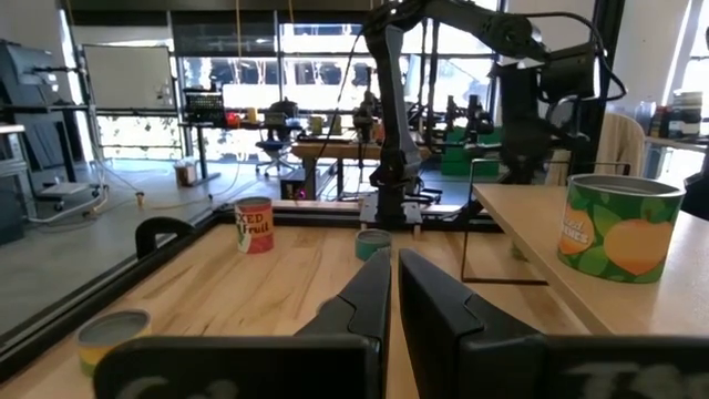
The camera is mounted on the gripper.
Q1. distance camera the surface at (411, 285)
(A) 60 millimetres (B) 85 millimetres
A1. B

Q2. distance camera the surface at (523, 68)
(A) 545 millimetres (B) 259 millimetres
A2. A

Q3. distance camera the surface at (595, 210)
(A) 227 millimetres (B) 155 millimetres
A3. A

